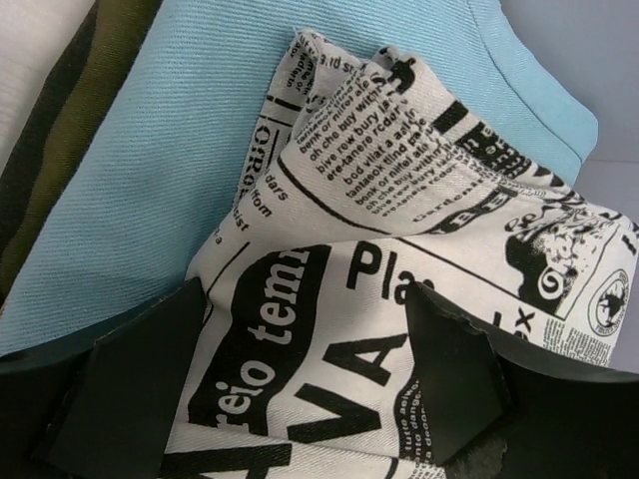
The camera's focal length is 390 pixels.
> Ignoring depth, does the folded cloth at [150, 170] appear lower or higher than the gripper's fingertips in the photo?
higher
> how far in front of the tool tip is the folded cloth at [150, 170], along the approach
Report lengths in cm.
1.3 centimeters
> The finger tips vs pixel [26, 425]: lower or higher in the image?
higher
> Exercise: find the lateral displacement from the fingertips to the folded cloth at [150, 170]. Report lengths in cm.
4.7 centimeters to the left
